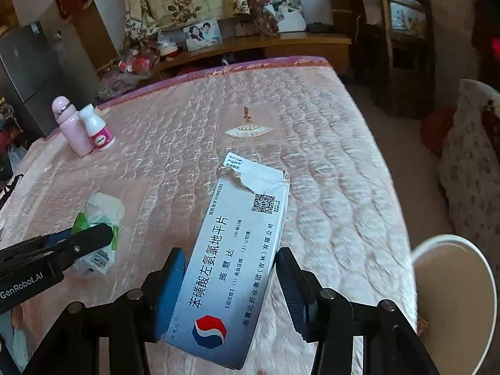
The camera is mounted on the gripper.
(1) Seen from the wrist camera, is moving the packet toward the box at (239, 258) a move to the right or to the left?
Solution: Right.
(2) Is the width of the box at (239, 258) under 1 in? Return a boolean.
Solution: False
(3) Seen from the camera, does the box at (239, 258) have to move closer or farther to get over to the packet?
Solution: Farther.
